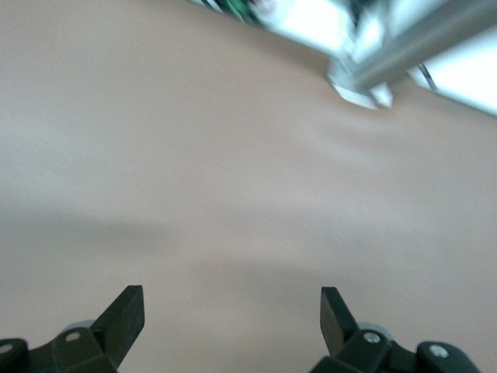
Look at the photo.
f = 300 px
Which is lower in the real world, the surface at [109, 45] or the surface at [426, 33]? the surface at [109, 45]
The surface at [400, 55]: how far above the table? around 94 millimetres
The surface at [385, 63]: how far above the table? around 75 millimetres
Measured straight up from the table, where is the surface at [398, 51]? around 96 millimetres
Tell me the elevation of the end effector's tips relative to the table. around 175 millimetres
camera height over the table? around 337 millimetres
